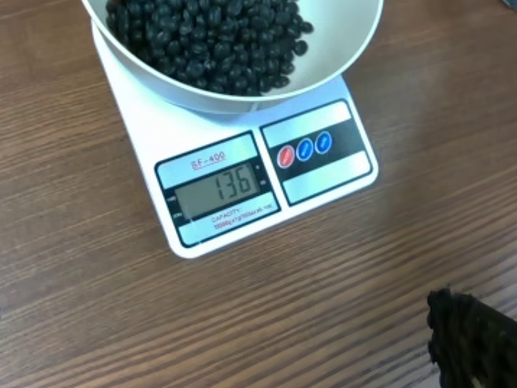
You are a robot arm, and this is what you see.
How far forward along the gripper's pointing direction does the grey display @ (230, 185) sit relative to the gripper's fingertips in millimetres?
184
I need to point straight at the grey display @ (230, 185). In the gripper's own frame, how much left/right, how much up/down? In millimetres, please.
right 4, down 78
